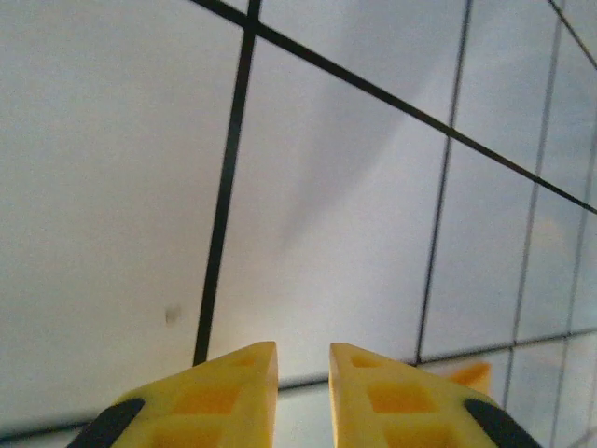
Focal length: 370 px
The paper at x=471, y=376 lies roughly 13.2 cm from the fingertips.
